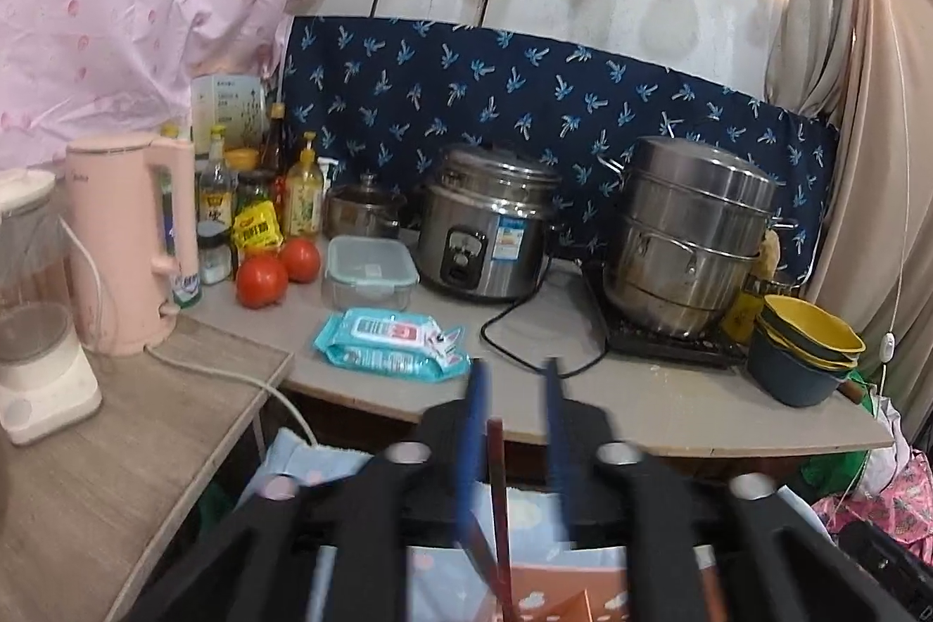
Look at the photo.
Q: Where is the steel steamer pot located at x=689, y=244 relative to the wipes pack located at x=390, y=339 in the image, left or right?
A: right
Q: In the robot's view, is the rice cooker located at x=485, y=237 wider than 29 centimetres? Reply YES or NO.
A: NO
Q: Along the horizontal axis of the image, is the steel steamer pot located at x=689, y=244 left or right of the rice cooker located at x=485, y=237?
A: right
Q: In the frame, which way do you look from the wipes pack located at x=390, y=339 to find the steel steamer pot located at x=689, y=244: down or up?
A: up
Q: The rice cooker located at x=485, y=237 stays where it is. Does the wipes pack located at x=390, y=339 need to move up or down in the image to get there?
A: up
